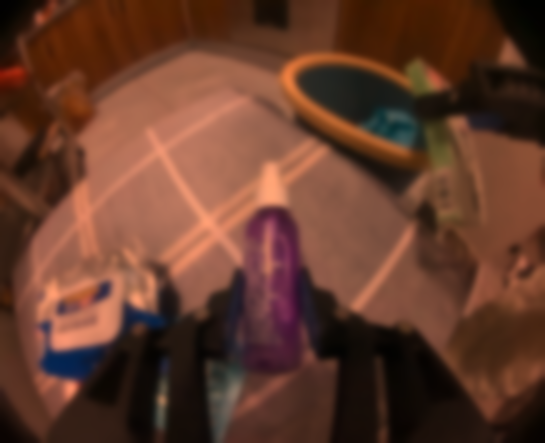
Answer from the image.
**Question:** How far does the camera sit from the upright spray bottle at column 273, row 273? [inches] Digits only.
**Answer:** 3.9

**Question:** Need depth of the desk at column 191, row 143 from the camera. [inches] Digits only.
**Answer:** 8.2

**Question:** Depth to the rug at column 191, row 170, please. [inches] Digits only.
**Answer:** 7.6

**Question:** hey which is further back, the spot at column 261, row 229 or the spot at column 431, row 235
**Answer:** spot at column 431, row 235

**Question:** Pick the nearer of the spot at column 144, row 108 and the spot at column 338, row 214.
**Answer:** spot at column 338, row 214

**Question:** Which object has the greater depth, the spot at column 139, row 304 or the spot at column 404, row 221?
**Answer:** spot at column 404, row 221

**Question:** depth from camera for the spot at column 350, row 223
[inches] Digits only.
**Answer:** 6.4

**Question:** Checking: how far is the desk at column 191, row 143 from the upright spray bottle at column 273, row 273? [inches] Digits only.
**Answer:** 7.1

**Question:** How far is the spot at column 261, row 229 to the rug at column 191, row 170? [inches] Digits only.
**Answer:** 4.9

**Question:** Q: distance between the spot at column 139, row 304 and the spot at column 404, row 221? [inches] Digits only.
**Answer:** 8.8

